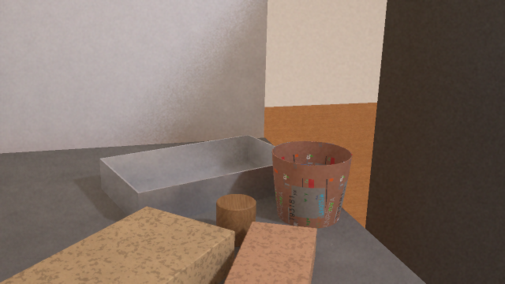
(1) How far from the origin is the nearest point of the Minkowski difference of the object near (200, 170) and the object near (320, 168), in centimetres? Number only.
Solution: 2.6
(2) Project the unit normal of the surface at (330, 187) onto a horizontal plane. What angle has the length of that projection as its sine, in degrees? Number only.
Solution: 83
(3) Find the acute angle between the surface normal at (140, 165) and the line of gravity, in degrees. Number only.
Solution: 90
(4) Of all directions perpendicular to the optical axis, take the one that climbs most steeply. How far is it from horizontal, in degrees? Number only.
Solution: 73
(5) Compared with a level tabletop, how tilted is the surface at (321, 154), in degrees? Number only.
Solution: 84
